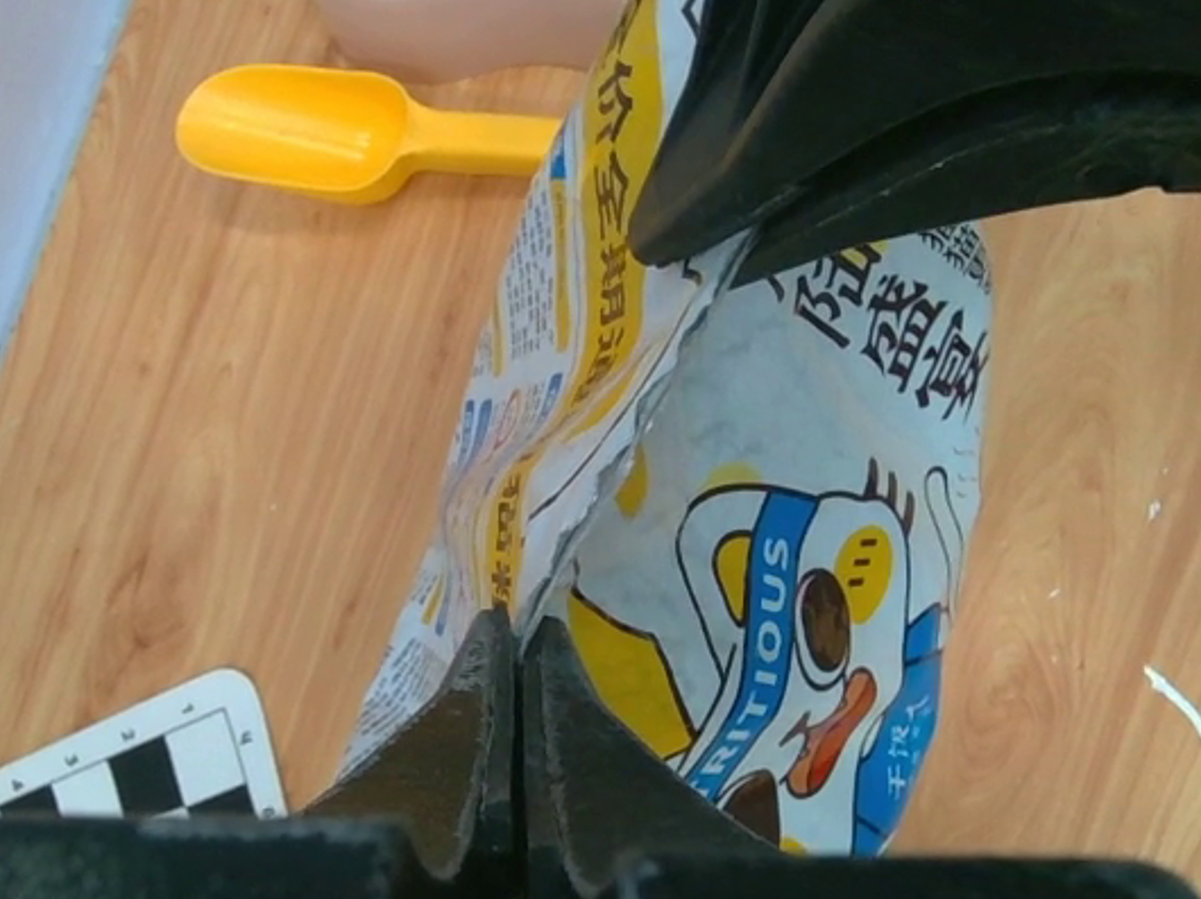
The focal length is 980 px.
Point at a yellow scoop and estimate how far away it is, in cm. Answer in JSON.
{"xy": [311, 130], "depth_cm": 44.9}
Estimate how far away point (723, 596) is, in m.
0.20
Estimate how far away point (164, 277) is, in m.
0.53
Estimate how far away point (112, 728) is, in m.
0.50
